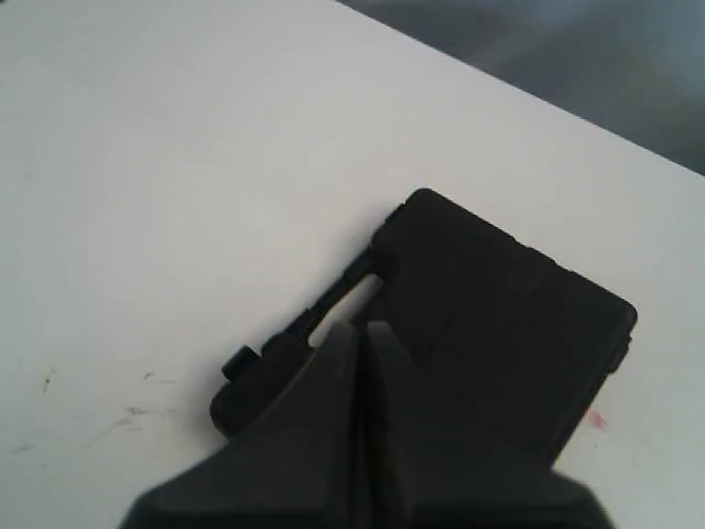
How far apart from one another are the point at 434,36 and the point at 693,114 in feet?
1.267

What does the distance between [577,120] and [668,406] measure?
32.3 cm

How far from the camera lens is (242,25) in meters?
0.731

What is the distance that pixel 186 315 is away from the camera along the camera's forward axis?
49.7 centimetres

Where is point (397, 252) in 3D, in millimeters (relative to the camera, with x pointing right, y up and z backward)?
(39, -8, -462)

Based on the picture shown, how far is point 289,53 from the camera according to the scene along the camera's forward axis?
698mm

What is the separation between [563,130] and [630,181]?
0.301 ft

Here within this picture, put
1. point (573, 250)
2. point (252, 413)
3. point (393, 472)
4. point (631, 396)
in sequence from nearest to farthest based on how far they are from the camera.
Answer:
point (393, 472)
point (252, 413)
point (631, 396)
point (573, 250)

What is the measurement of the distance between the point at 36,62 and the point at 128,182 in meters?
0.258

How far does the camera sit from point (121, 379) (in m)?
0.466

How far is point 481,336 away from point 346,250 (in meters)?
0.168

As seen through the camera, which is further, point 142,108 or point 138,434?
point 142,108

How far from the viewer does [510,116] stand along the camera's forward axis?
62.6cm

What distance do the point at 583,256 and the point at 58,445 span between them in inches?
19.14

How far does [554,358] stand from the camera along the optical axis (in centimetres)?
40.7

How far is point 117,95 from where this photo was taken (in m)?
0.662

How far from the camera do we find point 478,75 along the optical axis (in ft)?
2.185

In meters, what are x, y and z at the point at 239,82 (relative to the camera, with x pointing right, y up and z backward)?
(-0.137, 0.198, -0.670)

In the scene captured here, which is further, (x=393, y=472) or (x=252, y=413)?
(x=252, y=413)

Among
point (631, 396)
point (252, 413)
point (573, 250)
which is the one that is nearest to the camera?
point (252, 413)

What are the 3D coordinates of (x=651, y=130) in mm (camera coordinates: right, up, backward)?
(410, 153, -749)

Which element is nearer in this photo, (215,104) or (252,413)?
(252,413)

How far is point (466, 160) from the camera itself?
592mm
